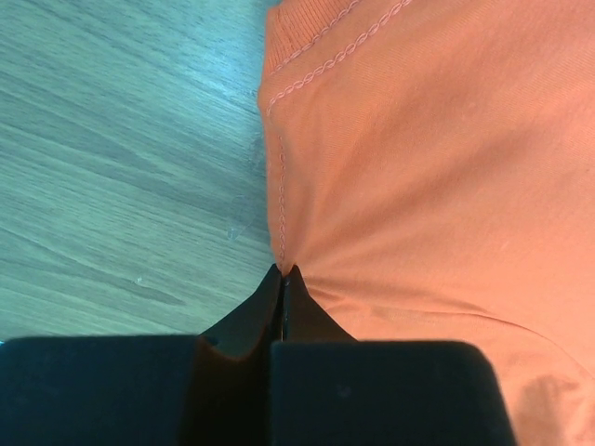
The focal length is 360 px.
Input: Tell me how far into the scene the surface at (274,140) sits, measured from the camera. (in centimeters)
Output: 13 cm
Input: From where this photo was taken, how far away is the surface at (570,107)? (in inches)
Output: 5 in
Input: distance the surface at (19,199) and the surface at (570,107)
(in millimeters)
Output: 222 mm
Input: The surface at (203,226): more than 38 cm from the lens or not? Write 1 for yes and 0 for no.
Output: 0
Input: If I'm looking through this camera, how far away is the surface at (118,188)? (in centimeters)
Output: 15 cm
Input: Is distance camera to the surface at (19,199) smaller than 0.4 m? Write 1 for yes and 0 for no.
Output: 1
